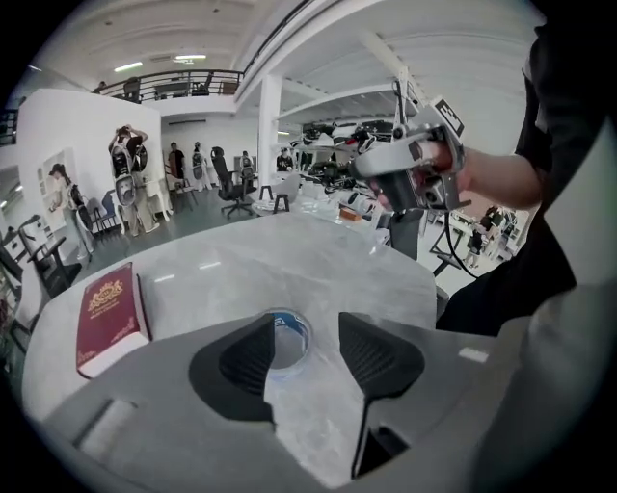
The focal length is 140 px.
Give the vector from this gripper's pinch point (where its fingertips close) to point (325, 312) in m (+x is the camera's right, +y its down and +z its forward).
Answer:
(0.026, 0.078, 0.148)

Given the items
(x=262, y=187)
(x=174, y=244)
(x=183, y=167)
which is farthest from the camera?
(x=183, y=167)

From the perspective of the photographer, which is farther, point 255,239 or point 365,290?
point 255,239

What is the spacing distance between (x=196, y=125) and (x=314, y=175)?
4.810 metres

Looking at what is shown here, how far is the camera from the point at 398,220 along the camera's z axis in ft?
3.154

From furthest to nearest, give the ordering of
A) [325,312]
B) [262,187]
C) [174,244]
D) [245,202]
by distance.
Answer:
[245,202], [262,187], [174,244], [325,312]

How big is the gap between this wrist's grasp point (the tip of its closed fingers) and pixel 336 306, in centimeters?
18.3

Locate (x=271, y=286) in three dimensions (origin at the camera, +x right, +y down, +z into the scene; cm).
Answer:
(-7.8, 9.4, 30.2)

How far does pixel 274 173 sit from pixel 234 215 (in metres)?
1.010

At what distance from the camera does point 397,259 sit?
1.383 feet

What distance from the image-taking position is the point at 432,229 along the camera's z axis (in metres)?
3.276

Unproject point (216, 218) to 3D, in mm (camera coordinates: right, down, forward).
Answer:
(-1601, -441, 2296)

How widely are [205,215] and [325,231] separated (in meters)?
2.701

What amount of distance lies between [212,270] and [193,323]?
0.145 meters

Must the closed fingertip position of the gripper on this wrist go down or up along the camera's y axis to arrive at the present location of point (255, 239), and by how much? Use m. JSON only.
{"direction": "up", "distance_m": 0.066}

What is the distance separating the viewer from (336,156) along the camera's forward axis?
1.870 m

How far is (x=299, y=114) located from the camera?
150.0cm

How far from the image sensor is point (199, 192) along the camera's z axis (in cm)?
373.2

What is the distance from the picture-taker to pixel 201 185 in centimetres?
379.7

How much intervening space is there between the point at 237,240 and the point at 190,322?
0.945 feet

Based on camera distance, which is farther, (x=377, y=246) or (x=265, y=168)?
(x=265, y=168)

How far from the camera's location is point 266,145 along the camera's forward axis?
2110mm

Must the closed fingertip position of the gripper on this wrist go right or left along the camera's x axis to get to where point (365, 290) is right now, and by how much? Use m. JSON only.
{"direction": "right", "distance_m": 0.125}

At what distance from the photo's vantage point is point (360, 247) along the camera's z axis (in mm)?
463

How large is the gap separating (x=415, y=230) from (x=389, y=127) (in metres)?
0.870

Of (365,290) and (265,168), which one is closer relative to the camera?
(365,290)

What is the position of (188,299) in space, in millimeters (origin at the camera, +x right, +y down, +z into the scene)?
(-246, 118, 240)
